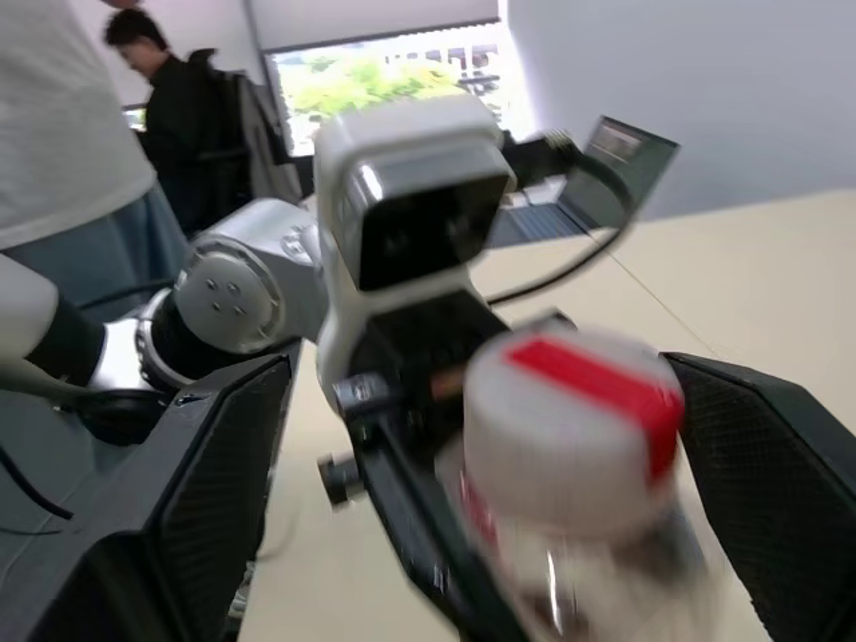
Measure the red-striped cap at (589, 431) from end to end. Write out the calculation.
True span ≈ 3.6 cm
Edge pixels: (465, 416), (675, 443)
Span in the image = √((675 − 465)² + (443 − 416)²) = 212 px
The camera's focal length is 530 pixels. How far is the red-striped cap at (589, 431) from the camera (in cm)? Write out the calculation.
Distance from the camera = focal length × true span / span in the image = 530 × 3.6 / 212 = 9.0 cm
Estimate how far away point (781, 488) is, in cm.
7.0
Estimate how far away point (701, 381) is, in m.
0.086
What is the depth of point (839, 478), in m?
0.061
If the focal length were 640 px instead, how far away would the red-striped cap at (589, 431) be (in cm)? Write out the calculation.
Distance from the camera = focal length × true span / span in the image = 640 × 3.6 / 212 = 10.9 cm
